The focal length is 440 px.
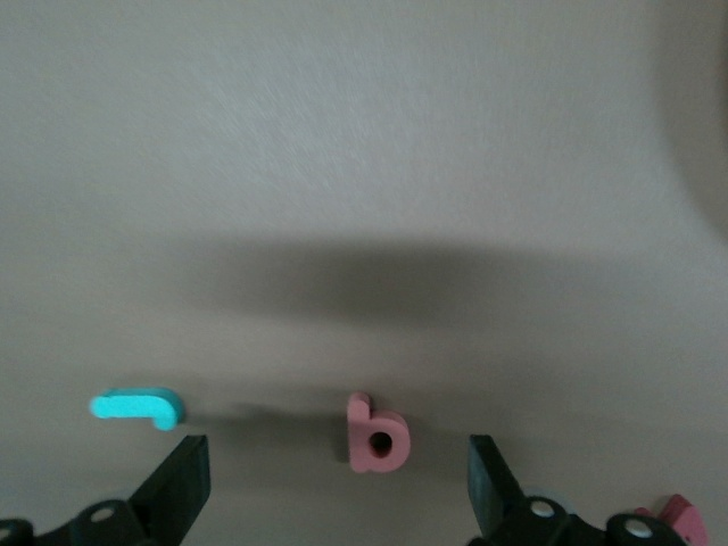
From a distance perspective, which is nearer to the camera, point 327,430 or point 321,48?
point 321,48

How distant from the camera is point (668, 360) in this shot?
0.18m

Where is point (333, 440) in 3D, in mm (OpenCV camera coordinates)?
(-14, 69, 187)

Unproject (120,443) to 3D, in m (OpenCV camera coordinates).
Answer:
(-0.105, 0.070, 0.185)

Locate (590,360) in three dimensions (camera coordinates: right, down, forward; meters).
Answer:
(0.093, 0.034, 0.183)

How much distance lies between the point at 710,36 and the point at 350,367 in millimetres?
184

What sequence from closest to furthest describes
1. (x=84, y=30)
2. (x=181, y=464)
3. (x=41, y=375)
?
(x=181, y=464), (x=84, y=30), (x=41, y=375)

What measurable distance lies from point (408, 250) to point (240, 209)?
6.7cm

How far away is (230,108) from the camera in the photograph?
0.533 ft

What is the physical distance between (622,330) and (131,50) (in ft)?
0.72

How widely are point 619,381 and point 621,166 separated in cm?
8.9

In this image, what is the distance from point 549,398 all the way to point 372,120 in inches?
5.31

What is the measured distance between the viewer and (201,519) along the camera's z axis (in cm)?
19.2

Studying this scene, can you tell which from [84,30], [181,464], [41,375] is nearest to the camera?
[181,464]

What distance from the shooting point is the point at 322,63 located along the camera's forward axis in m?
0.16

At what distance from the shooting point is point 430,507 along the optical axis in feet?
0.64

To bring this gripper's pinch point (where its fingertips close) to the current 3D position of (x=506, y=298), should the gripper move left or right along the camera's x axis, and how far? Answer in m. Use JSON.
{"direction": "right", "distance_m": 0.066}

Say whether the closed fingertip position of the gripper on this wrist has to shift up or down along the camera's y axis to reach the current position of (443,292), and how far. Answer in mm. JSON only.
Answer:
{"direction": "up", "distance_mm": 56}

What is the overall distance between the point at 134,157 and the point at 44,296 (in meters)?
0.07

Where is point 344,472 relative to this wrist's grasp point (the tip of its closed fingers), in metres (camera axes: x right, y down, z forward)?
(0.000, 0.022, 0.025)

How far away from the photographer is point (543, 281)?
17.6cm

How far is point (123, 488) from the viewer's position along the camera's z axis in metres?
0.19

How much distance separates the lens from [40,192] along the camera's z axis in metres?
0.17

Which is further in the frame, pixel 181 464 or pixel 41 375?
pixel 41 375

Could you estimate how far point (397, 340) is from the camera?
0.18 meters

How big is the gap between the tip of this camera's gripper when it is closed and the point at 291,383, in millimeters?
33
